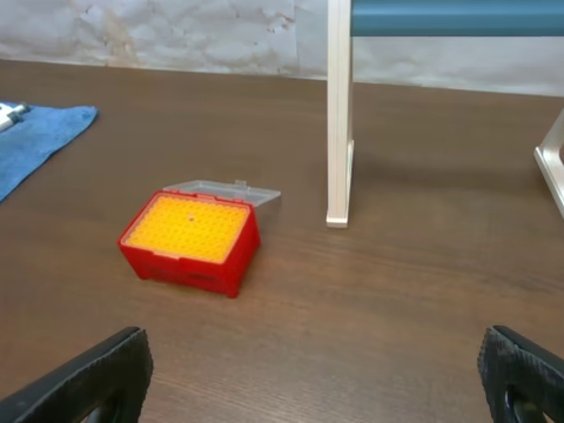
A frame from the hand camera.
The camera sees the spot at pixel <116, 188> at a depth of 22.2 inches.
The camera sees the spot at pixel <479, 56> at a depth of 24.4 inches.
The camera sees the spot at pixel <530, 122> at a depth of 22.4 inches.
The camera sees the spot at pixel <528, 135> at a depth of 21.5 inches.
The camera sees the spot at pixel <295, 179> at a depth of 21.1 inches.
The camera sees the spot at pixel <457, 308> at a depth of 14.5 inches.
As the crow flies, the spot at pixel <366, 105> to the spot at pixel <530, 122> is 10.3 inches.
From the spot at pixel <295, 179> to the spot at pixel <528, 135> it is 14.1 inches.
